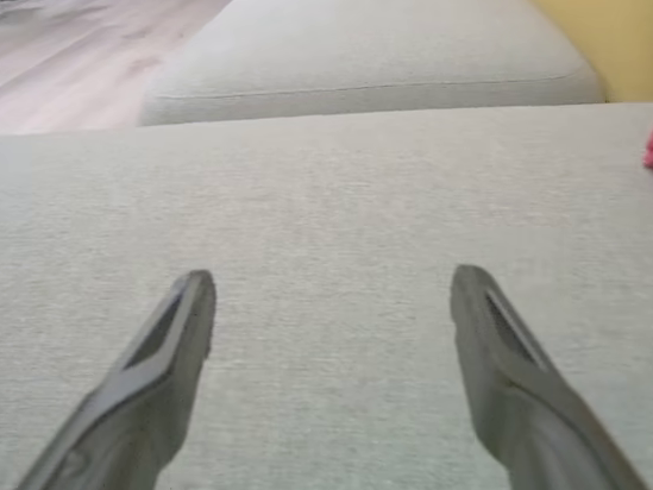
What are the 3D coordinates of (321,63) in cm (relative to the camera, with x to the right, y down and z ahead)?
(-0.6, -21.4, 69.0)

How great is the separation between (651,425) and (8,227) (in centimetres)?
32.7

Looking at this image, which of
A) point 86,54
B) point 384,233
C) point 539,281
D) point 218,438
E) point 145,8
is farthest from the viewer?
point 145,8

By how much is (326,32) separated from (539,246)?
55.4 centimetres

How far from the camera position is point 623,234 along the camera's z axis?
0.285 meters

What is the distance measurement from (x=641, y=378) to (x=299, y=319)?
0.435ft

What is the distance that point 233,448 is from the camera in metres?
0.202

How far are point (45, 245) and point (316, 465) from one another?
0.200m

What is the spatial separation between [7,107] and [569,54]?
1731 mm

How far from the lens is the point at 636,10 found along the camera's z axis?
24.58 inches

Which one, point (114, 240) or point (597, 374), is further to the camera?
point (114, 240)

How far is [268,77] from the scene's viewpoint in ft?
2.259

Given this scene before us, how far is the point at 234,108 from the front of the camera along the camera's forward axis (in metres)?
0.681

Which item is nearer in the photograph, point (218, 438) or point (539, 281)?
point (218, 438)

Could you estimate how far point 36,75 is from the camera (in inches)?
83.78

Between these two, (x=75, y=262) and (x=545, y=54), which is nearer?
(x=75, y=262)

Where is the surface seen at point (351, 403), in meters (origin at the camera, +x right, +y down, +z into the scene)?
(0.009, 0.058, 0.214)

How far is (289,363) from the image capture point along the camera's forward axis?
0.230 m

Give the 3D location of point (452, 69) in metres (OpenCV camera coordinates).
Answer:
(0.142, -0.198, 0.660)

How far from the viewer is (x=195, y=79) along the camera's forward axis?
70.6 cm

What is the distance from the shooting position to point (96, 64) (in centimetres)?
217.7

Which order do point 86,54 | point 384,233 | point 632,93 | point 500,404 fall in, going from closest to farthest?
point 500,404
point 384,233
point 632,93
point 86,54

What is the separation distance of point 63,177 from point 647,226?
347 mm
